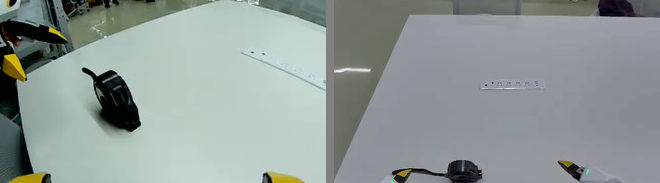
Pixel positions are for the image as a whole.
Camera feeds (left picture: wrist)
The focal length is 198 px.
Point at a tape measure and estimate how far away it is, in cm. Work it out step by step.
Location: (117, 103)
Edge pixels: (102, 74), (130, 130)
Size in the image = √((130 − 102)² + (130 − 74)²) = 63 px
Real size ≈ 10.9 cm
Distance = focal length × real size / size in the image = 198 × 10.9 / 63 = 34.3 cm
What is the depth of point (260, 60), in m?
0.49
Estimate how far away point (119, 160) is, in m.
0.29
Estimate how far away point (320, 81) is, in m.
0.38
